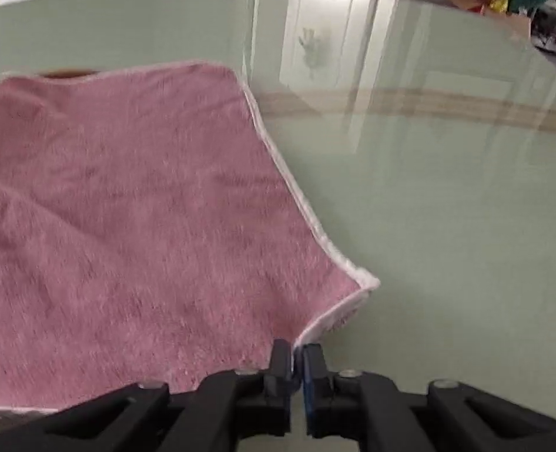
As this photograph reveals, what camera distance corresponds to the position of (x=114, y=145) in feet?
0.981

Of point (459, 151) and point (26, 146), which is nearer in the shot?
point (26, 146)

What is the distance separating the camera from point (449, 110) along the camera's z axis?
0.403 m

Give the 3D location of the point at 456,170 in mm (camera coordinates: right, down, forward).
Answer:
(146, -47, 337)

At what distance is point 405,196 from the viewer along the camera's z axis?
309mm

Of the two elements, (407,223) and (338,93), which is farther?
(338,93)

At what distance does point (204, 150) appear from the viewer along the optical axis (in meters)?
0.299

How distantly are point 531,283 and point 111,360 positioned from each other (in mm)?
263

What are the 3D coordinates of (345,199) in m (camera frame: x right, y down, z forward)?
(0.046, -0.018, 0.299)

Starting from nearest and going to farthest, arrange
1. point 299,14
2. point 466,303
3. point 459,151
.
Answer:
point 466,303 < point 459,151 < point 299,14

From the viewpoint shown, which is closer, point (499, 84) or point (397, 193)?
point (397, 193)

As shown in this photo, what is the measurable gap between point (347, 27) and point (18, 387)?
0.525m

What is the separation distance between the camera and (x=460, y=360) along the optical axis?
0.221 m

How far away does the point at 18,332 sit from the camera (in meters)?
0.180

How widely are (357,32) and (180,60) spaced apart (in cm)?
23.3

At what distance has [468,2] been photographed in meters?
1.823

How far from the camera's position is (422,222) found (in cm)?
29.2

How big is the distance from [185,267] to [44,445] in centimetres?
17.6

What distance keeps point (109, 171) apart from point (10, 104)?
0.130 m

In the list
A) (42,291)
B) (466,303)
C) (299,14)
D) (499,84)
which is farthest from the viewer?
(299,14)

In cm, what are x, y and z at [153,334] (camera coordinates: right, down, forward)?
(-5.5, 4.7, 18.2)

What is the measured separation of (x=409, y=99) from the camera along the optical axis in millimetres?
405

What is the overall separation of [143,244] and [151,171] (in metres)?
0.064
